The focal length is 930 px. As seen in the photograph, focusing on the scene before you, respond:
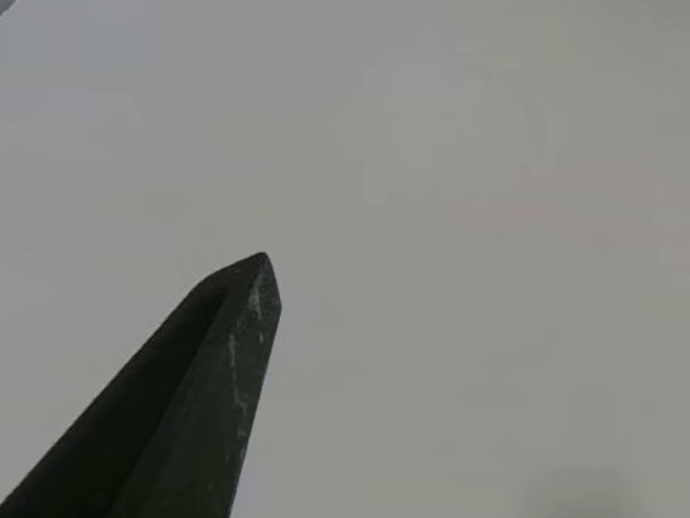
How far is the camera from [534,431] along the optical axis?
21.3 centimetres

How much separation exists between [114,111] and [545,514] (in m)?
0.21

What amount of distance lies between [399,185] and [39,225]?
104mm

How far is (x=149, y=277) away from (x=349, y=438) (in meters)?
0.08

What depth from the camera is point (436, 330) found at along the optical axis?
0.794ft

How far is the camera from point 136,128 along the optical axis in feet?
1.08

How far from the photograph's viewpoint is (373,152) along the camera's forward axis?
304 millimetres

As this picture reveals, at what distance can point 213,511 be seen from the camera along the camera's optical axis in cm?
10.3

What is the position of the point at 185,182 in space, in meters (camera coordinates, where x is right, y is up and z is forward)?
(-0.046, 0.023, 0.302)

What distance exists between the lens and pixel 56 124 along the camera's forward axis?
0.33 meters

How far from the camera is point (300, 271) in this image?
0.27 m

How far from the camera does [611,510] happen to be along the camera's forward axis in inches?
7.64

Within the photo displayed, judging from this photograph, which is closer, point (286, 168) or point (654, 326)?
point (654, 326)

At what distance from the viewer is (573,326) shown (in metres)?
0.24

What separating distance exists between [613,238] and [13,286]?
0.543 ft

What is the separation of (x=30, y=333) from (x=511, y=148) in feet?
0.49

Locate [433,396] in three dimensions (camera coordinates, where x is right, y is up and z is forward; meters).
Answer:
(0.022, -0.034, 0.225)

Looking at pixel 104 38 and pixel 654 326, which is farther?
pixel 104 38

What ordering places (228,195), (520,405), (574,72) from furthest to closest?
1. (574,72)
2. (228,195)
3. (520,405)

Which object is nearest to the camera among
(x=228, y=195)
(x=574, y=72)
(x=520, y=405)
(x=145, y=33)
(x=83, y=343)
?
(x=520, y=405)

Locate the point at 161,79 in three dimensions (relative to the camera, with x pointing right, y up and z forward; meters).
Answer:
(-0.062, 0.063, 0.351)

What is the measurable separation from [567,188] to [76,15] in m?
0.21

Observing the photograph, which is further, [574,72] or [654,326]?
[574,72]
